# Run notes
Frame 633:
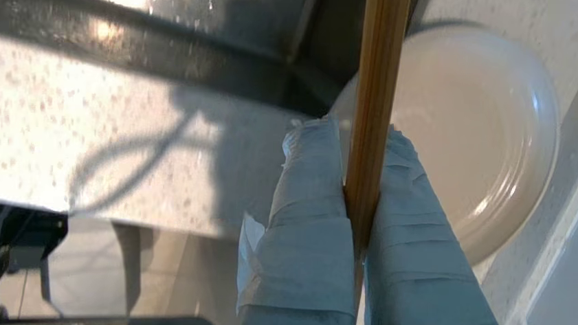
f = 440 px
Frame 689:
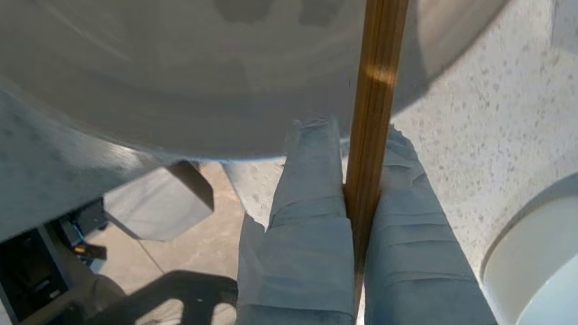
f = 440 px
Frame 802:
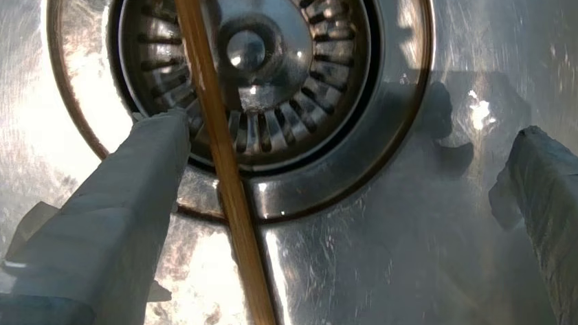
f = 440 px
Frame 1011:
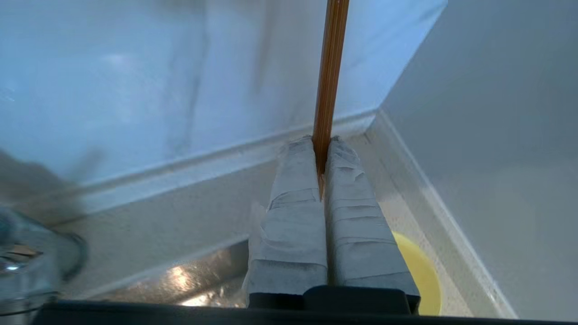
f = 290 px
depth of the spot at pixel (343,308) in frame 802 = 18 cm
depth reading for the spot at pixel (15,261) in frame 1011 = 21 cm
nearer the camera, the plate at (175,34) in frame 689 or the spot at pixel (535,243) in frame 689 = the plate at (175,34) in frame 689
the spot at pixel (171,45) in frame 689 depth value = 16 cm
